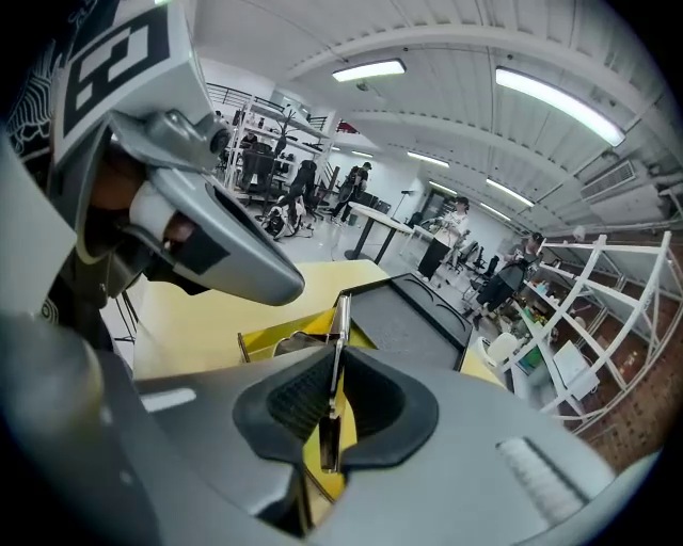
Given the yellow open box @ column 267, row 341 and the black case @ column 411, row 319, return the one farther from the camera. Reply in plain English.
The black case is farther.
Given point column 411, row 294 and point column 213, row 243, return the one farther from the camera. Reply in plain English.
Point column 411, row 294 is farther.
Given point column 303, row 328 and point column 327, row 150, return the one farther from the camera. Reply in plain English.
Point column 327, row 150 is farther.
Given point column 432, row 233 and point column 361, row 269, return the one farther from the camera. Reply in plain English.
Point column 432, row 233 is farther.
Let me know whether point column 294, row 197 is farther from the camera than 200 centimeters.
yes
